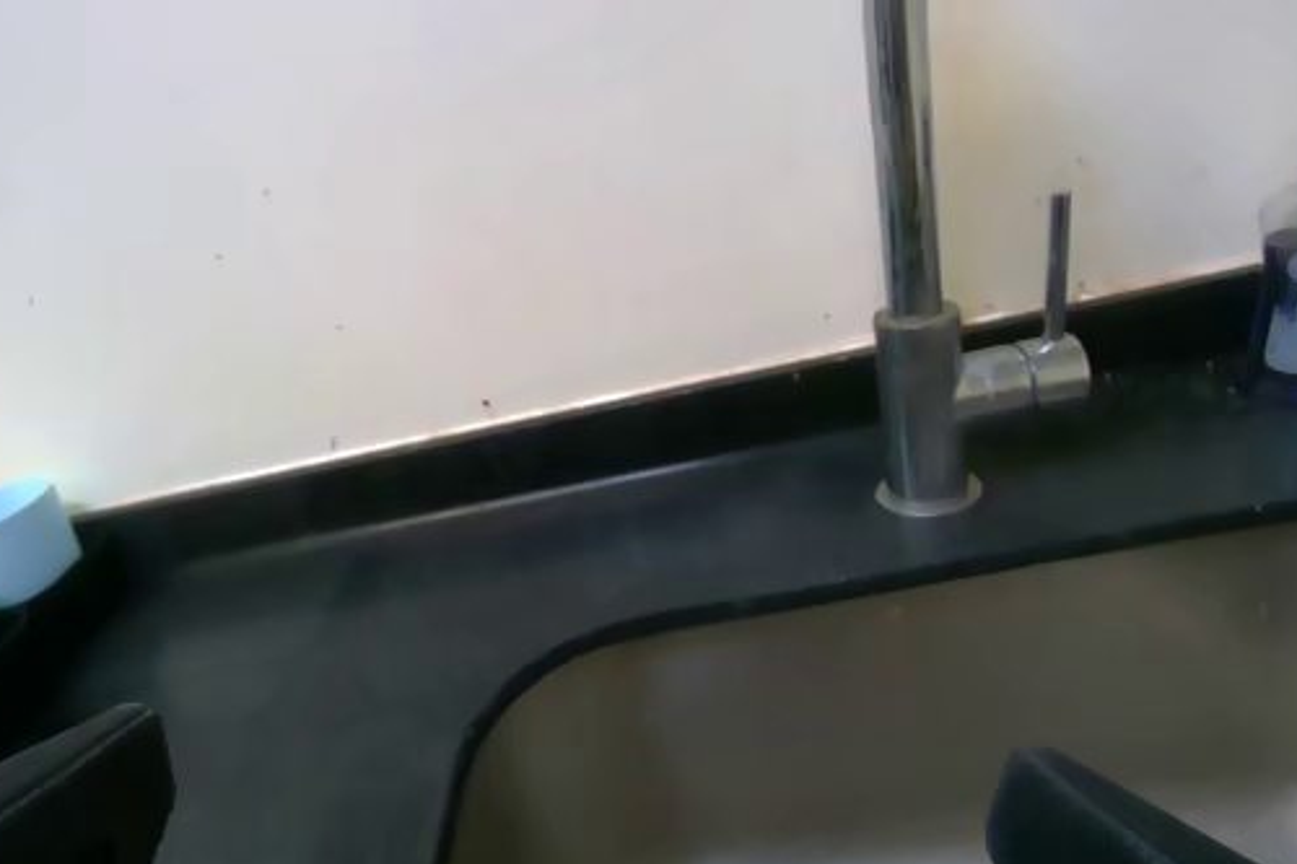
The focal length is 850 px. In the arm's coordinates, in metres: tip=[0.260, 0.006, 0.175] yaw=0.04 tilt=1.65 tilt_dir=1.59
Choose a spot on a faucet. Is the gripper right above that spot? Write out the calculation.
Faucet: pixel (942, 385)
Going straight down, the gripper lands: below the image
Error right in the image ≈ 0.110 m
Error up in the image ≈ 0.269 m
Image right, in the arm's axes = (cos(yaw), sin(yaw)) = (cos(0.04), sin(0.04)) = (0.999, 0.040)
Image up, in the arm's axes = (-sin(yaw), cos(yaw)) = (-0.040, 0.999)
Move = error right × image right + error up × image up = 0.110 × (0.999, 0.040) + 0.269 × (-0.040, 0.999) = (0.099, 0.273) m
Goal = tip + move = (0.260, 0.006) + (0.099, 0.273) = (0.359, 0.279) m
Distance to move = √(0.099² + 0.273²) = 0.290 m
Lined up (within 0.02 m)? 0.290 ≥ 0.02, so no
